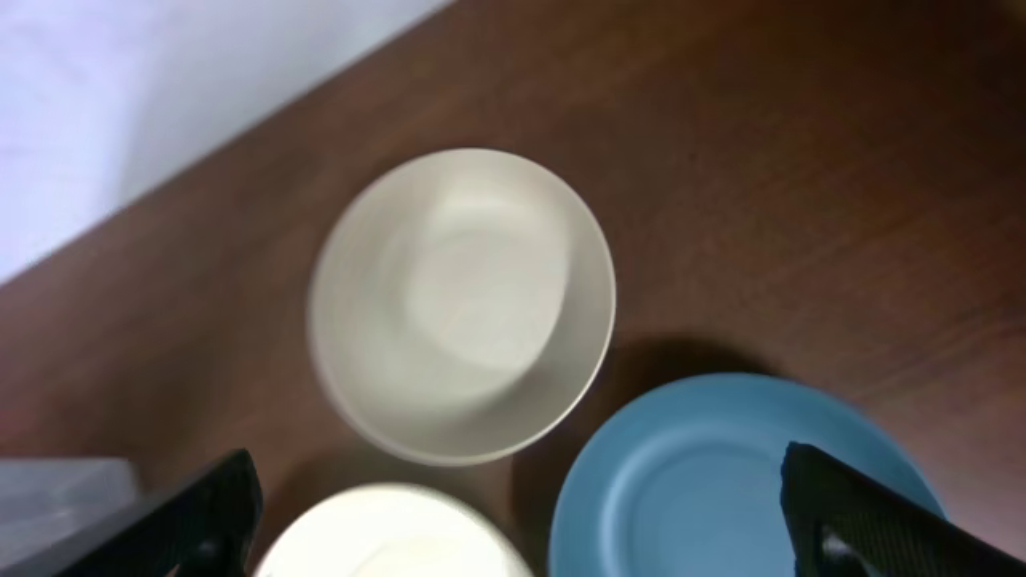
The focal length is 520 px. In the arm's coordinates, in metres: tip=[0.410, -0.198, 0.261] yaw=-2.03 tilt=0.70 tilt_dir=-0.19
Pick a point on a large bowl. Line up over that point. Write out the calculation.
Large bowl: pixel (465, 289)
Going straight down, the gripper lands at: (591, 434)
Error right in the image ≈ -0.092 m
Error up in the image ≈ 0.101 m
Image right, in the arm's axes = (cos(yaw), sin(yaw)) = (cos(-2.03), sin(-2.03)) = (-0.443, -0.896)
Image up, in the arm's axes = (-sin(yaw), cos(yaw)) = (0.896, -0.443)
Move = error right · image right + error up · image up = -0.092 · (-0.443, -0.896) + 0.101 · (0.896, -0.443) = (0.131, 0.038) m
Target = tip + move = (0.410, -0.198) + (0.131, 0.038) = (0.541, -0.160) m
Length of the move = √(0.131² + 0.038²) = 0.136 m
Lined up to begin with (within 0.02 m)? 0.136 ≥ 0.02, so no
